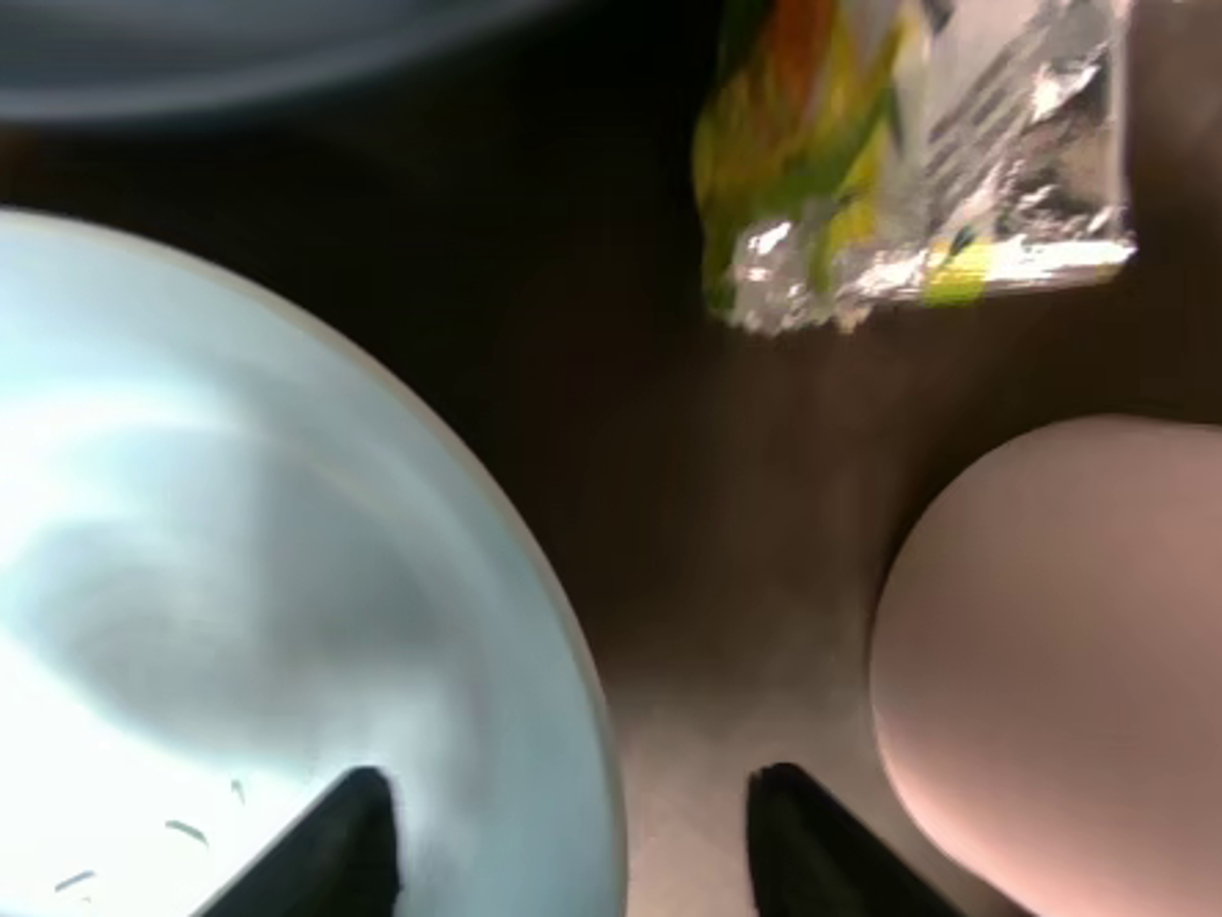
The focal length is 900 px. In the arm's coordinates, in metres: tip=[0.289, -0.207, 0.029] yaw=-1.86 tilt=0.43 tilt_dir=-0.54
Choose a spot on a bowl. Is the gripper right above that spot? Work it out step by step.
Bowl: at (116, 574)
Spot straight below the gripper: (539, 722)
Gap right in the picture: about -0.054 m
Gap up in the picture: about 0.024 m
Picture right, in the arm's axes = (cos(yaw), sin(yaw)) = (cos(-1.86), sin(-1.86)) = (-0.285, -0.958)
Picture up, in the arm's axes = (-sin(yaw), cos(yaw)) = (0.958, -0.285)
Move = gap right * picture right + gap up * picture up = -0.054 * (-0.285, -0.958) + 0.024 * (0.958, -0.285) = (0.038, 0.045) m
Target = tip + move = (0.289, -0.207) + (0.038, 0.045) = (0.327, -0.162) m
Length of the move = sqrt(0.038^2 + 0.045^2) = 0.059 m
Lined up (within 0.02 m)? 0.059 >= 0.02, so no
